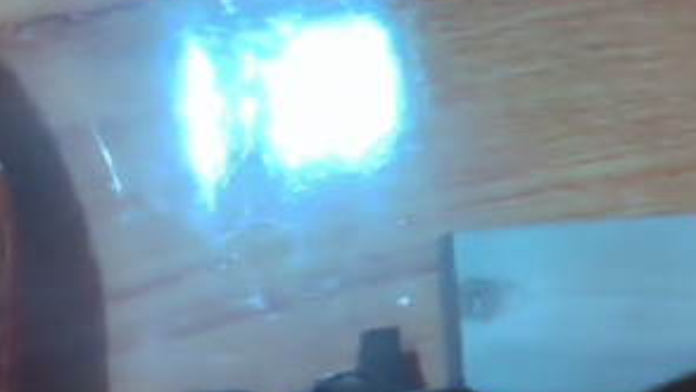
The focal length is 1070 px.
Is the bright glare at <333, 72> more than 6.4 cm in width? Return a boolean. false
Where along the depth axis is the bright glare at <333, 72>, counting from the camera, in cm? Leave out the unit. 25.2
